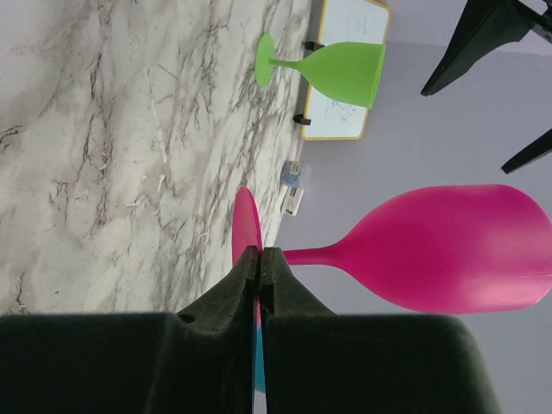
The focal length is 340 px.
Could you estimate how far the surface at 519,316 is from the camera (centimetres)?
about 73.5 centimetres
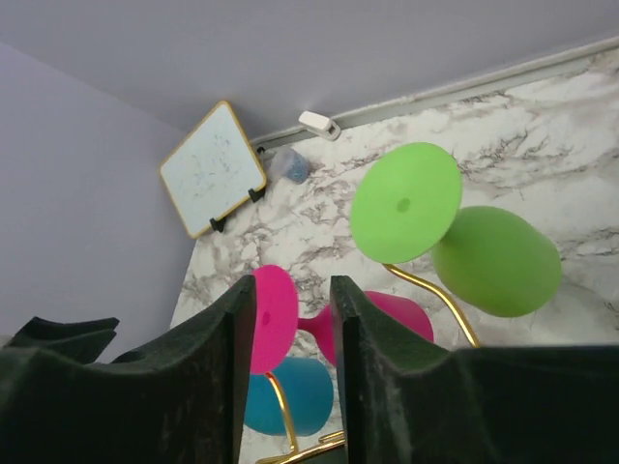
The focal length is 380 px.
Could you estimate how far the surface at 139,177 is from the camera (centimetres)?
about 95.2 centimetres
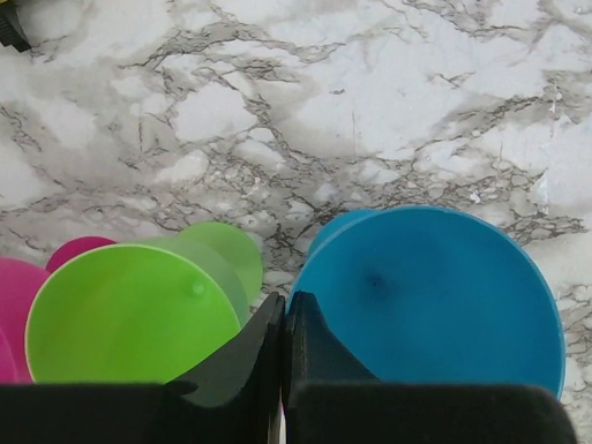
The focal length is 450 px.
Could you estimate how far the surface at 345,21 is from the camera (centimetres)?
about 32.4 centimetres
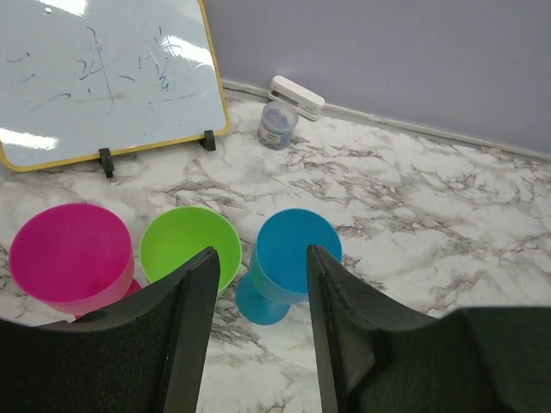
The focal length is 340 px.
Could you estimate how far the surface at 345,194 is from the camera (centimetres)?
about 56.2 centimetres
